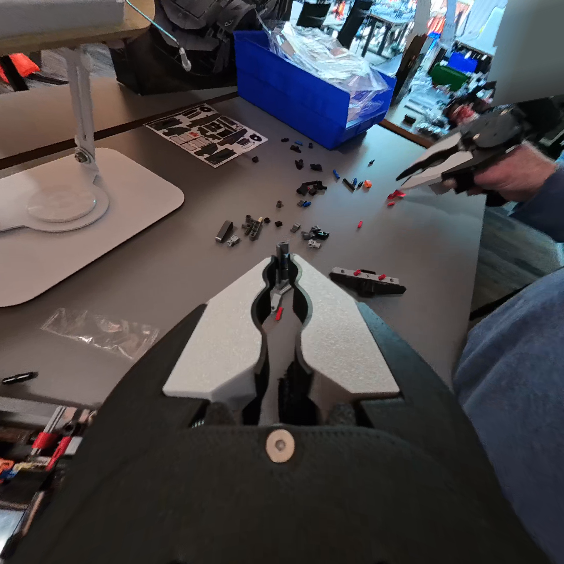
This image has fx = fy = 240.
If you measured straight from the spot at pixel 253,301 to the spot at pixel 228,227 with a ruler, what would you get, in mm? 222 mm
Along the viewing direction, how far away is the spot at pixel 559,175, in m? 0.310 m
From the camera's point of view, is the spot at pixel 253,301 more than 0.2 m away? no
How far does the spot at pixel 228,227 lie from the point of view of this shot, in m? 0.296 m
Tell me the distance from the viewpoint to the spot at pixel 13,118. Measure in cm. 34.5 cm
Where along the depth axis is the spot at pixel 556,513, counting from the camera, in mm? 130 mm
